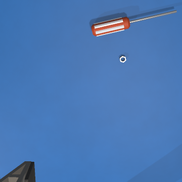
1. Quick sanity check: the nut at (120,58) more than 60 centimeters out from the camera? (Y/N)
N
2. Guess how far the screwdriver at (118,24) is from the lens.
39.4 centimeters
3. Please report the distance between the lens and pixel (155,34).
41.7 centimeters
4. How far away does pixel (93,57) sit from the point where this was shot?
43.0 centimeters
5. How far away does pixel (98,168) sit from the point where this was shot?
50.1 centimeters
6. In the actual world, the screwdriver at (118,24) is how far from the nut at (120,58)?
5.6 centimeters
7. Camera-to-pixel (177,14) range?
40.6 centimeters
